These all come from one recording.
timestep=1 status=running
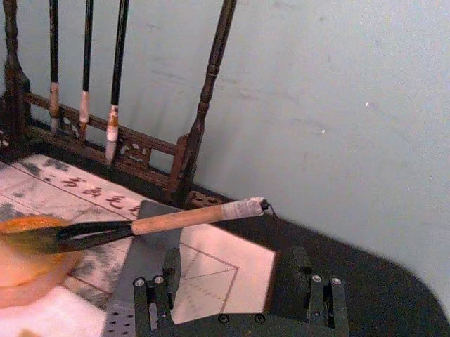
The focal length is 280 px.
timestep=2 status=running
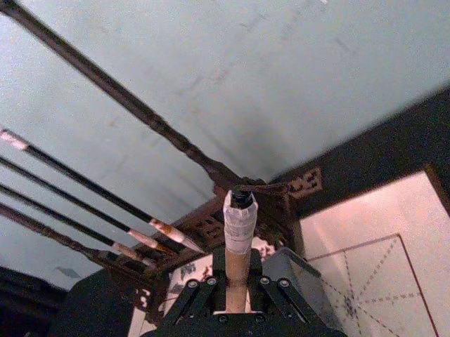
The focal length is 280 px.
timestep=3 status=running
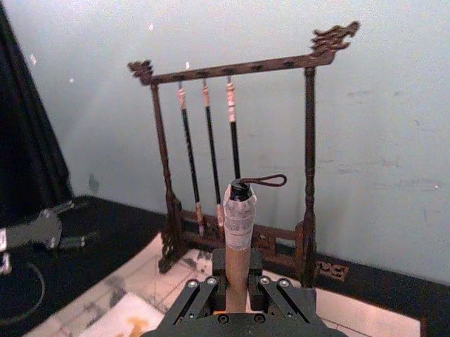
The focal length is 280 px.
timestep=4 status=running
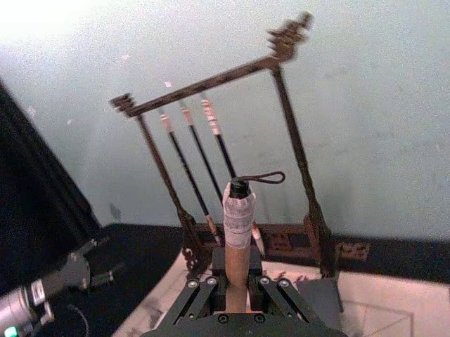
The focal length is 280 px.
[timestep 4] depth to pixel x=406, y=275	38.8 centimetres
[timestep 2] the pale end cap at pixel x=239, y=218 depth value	12.7 centimetres
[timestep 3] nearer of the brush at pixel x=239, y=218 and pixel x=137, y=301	the brush at pixel x=239, y=218
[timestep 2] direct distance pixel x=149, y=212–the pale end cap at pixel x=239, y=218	43.6 centimetres
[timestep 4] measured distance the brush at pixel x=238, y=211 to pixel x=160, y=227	75.0 centimetres
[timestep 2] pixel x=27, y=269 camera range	83.2 centimetres
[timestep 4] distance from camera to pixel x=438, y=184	39.0 centimetres
